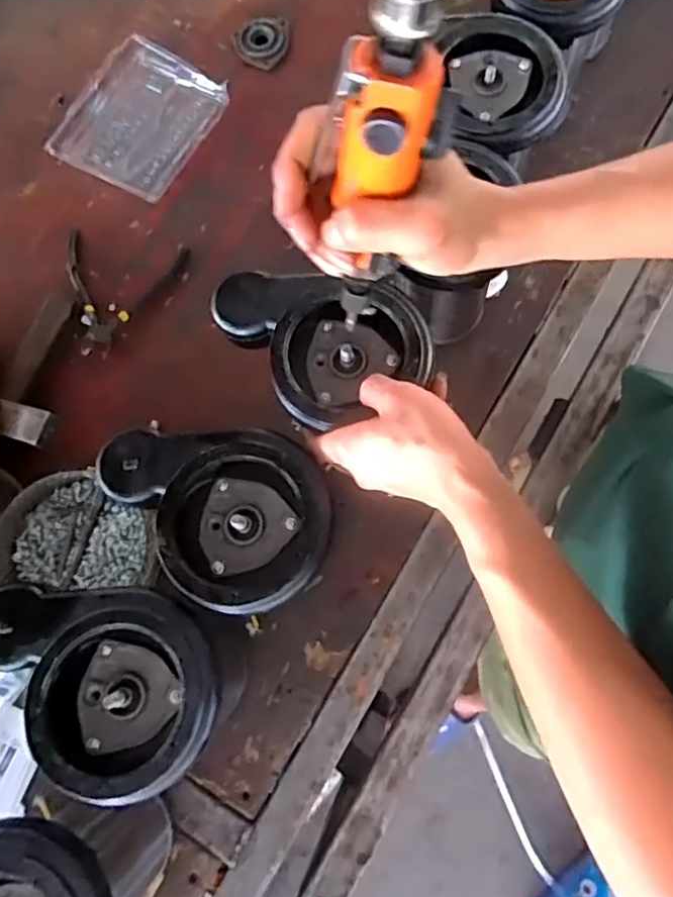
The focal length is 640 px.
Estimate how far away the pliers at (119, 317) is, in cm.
66.5
